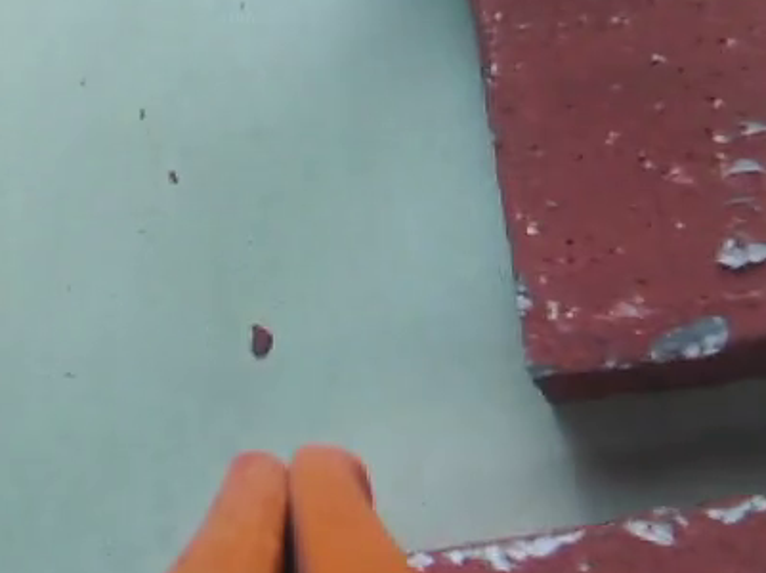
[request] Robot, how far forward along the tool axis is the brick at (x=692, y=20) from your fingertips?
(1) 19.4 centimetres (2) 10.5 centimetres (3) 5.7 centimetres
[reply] 2
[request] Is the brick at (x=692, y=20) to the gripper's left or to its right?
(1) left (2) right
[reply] 2
